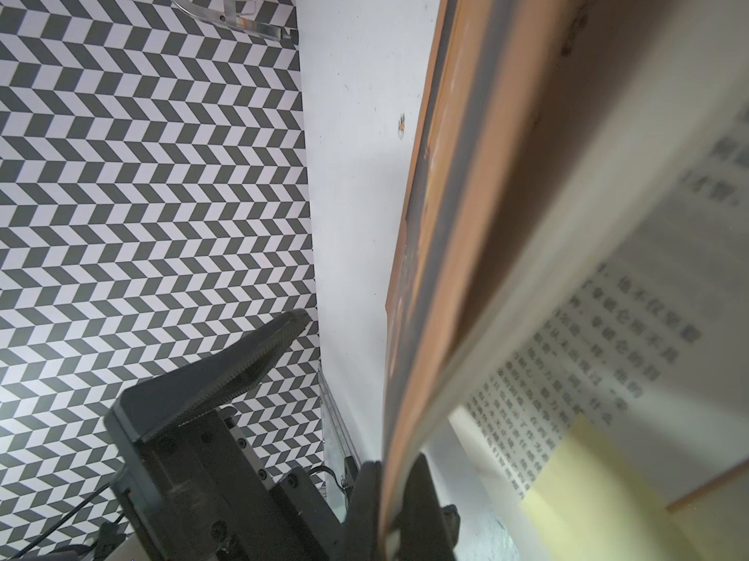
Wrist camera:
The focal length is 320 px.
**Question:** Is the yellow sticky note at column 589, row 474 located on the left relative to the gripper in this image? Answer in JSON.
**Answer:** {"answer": false}

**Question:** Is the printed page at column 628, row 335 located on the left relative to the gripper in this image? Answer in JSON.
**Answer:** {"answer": false}

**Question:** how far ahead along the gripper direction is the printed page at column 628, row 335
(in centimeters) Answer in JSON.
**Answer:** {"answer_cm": 0.9}

